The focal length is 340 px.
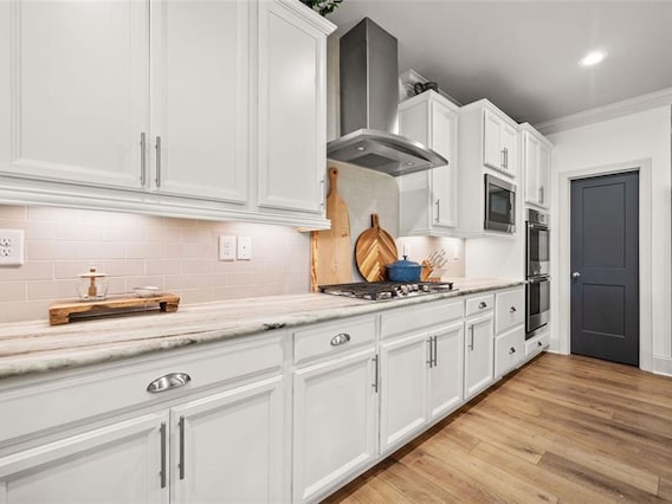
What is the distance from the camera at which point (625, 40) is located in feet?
7.86

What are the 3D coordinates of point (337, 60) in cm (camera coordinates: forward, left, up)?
(242, -2, 137)

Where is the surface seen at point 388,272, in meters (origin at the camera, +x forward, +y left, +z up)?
(2.56, -0.41, -0.16)

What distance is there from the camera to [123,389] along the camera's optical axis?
37.8 inches

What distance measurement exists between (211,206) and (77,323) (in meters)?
0.62

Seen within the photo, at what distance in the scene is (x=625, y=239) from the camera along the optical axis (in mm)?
3393

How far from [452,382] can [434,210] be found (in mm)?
1313

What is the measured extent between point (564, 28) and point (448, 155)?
1.11 meters

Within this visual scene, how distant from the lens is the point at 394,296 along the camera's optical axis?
6.09 feet

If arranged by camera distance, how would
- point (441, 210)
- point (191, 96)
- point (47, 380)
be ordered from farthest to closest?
point (441, 210)
point (191, 96)
point (47, 380)

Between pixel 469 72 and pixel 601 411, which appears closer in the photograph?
pixel 601 411

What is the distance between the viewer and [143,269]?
5.01 feet

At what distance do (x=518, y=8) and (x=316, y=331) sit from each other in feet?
7.78

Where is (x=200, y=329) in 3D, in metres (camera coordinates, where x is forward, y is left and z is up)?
(1.11, 0.44, -0.25)

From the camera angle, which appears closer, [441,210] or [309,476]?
[309,476]

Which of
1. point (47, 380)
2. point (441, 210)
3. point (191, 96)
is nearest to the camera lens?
point (47, 380)

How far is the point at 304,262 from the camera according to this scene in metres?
2.14

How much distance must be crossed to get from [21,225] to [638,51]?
155 inches

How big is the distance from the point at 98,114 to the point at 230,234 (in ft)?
2.49

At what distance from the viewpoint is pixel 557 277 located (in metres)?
3.77

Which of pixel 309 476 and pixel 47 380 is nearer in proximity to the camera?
pixel 47 380

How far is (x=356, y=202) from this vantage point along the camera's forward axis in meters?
2.47

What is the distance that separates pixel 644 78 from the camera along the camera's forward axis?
2.88 m
